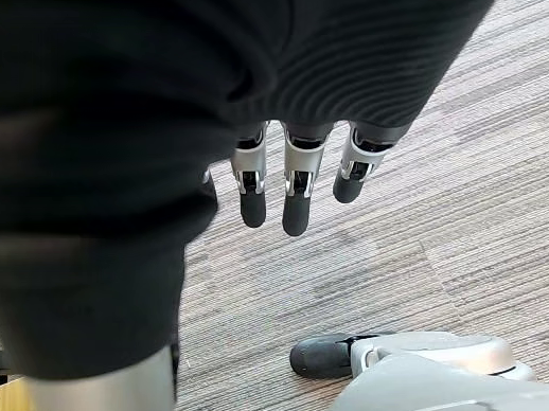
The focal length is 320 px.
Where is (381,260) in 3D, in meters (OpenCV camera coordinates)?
(0.183, 0.095, 0.543)

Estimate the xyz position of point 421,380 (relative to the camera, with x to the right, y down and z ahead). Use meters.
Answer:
(0.070, 0.084, 0.146)

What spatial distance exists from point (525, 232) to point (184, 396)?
0.625 meters

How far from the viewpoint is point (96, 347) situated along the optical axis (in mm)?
48

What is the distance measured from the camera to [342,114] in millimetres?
80

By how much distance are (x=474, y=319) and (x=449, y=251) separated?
0.110m

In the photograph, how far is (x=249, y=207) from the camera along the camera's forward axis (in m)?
0.159

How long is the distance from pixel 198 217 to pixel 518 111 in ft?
2.348

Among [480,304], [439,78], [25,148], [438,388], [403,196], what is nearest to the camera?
[25,148]

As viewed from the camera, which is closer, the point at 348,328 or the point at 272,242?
the point at 348,328

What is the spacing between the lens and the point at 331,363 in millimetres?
476

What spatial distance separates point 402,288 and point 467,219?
16.1cm

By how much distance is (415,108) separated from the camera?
87 millimetres

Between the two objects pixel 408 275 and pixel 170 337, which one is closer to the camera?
pixel 170 337

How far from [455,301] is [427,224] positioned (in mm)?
133

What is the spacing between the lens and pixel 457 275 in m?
0.506

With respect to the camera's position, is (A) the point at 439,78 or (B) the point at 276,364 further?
(B) the point at 276,364

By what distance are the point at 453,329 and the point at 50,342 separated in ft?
1.827

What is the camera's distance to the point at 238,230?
0.626m

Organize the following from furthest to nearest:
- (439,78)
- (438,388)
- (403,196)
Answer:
(403,196) → (438,388) → (439,78)

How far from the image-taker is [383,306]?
513 mm

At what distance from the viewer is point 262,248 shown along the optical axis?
1.968 ft

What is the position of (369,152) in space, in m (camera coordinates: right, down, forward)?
(0.037, -0.020, 0.127)
